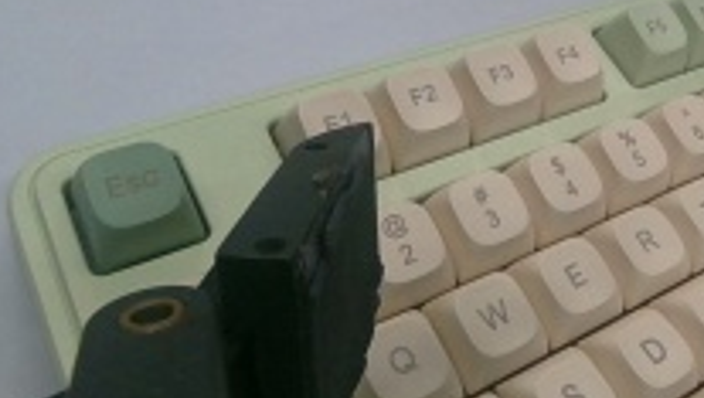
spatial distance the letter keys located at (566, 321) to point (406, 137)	1.8 inches
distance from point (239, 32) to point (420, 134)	3.3 inches
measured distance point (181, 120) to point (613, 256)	3.5 inches
